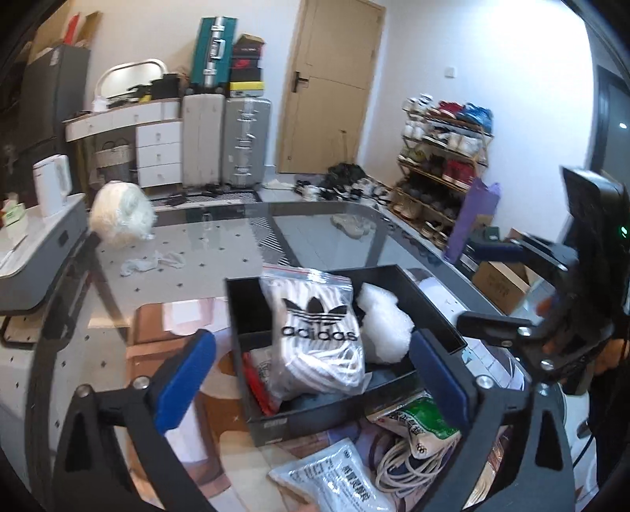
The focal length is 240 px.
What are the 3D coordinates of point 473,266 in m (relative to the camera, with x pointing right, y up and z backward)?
(0.948, -0.029, -1.207)

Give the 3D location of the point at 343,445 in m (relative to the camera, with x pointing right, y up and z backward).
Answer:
(0.023, -0.146, -0.150)

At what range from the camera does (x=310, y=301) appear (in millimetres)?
167

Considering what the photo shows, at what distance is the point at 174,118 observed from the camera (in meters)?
1.28

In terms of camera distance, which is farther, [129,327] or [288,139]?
[288,139]

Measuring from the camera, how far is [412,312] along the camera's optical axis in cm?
21.9

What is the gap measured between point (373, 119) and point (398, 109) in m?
0.41

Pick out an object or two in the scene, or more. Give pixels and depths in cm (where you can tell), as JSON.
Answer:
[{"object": "green packet", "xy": [421, 422], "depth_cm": 14.6}, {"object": "printed white packet", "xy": [335, 476]}, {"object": "small white rag", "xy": [151, 261], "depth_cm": 30.6}, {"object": "glass table", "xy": [221, 244]}, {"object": "black bin", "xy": [335, 417], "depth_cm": 14.1}]

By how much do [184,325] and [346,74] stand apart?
2.61 meters

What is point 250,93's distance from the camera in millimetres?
1440

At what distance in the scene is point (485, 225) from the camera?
1.24 meters

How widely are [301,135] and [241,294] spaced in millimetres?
2353

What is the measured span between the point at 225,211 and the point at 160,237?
15.9 centimetres

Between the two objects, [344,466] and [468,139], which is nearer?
[344,466]

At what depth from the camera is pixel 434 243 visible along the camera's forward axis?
1.53 meters

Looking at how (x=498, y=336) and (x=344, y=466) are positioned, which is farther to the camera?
(x=344, y=466)

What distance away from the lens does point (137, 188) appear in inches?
12.95

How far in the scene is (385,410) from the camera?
179 mm
